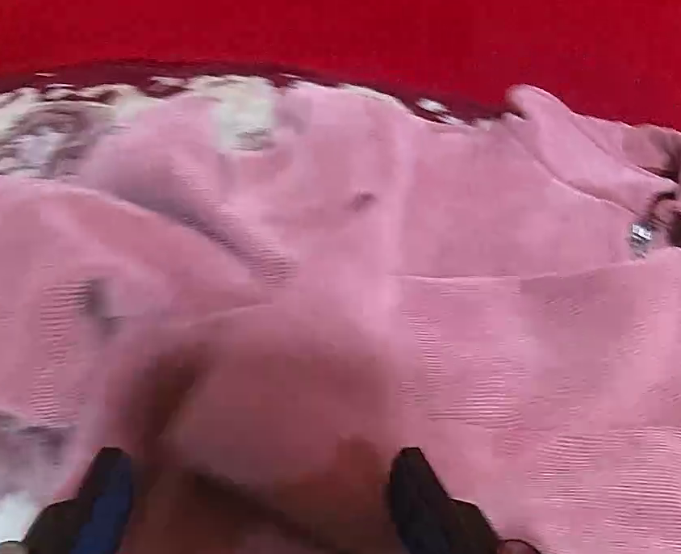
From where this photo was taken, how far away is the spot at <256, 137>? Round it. 28 centimeters.
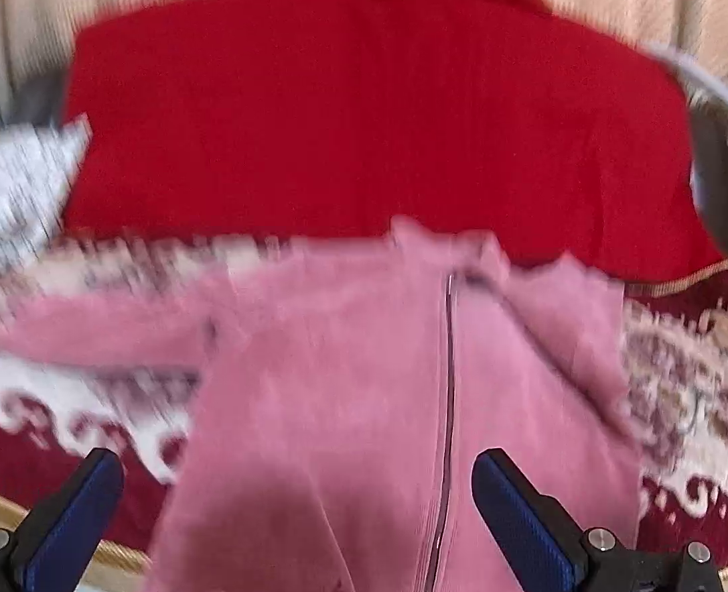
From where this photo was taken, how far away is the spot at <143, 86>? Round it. 64 centimeters.
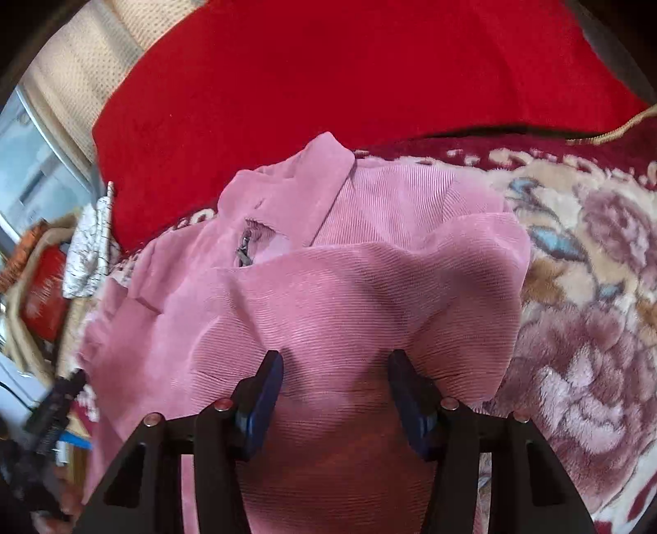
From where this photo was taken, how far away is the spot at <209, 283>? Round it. 15 centimeters.
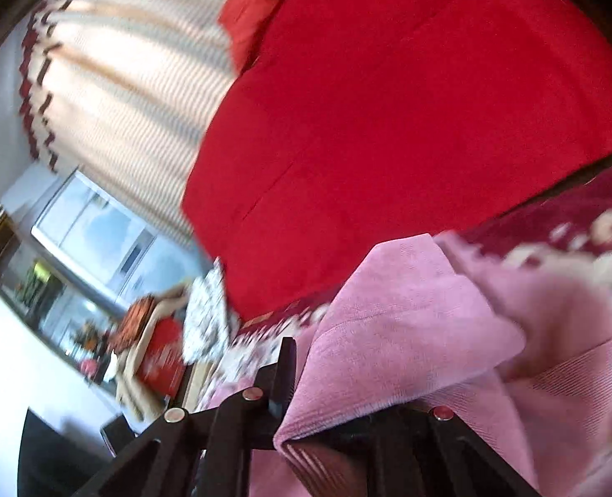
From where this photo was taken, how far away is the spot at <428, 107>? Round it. 27 centimeters.
